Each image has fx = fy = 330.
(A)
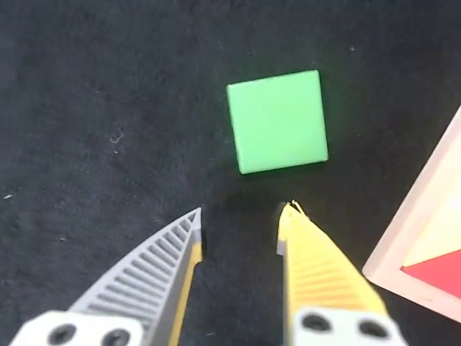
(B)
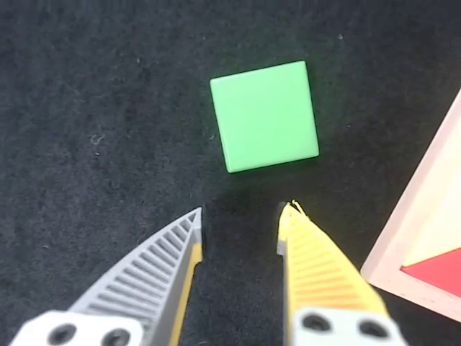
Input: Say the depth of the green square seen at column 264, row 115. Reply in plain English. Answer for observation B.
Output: Relative to the camera, the green square seen at column 264, row 115 sits at a depth of 12.0 centimetres.
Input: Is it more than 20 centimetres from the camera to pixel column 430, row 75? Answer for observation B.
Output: No
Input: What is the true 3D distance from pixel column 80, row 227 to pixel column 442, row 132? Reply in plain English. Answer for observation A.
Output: Straight-line distance, pixel column 80, row 227 to pixel column 442, row 132: 16.0 centimetres.
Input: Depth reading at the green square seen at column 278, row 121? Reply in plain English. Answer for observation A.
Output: From the lens, the green square seen at column 278, row 121 is about 12.6 centimetres away.
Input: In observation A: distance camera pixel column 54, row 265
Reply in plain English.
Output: The distance from the camera to pixel column 54, row 265 is 14.8 centimetres.
